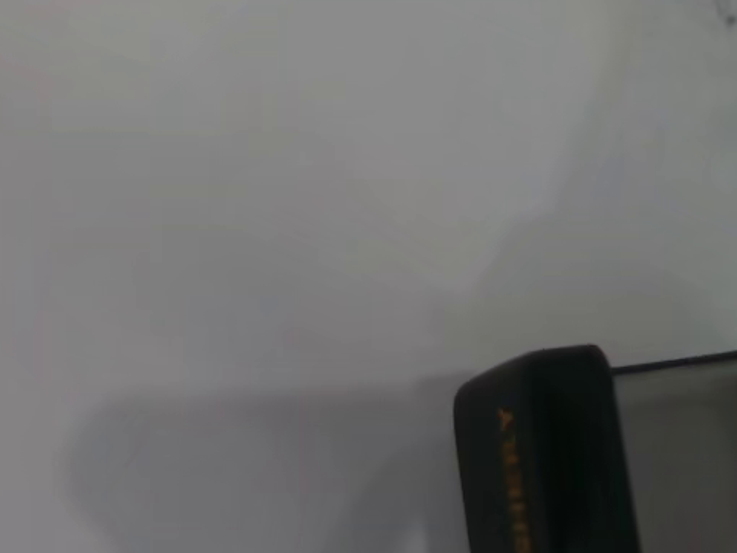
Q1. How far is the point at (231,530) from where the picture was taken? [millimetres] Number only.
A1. 263

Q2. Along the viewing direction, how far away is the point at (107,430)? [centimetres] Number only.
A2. 27.5

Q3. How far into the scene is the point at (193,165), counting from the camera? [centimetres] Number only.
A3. 28.8

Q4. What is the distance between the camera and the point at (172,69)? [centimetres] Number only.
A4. 29.6

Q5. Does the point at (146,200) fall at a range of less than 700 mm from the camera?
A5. yep

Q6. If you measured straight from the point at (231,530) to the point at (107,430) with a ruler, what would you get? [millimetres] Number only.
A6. 49

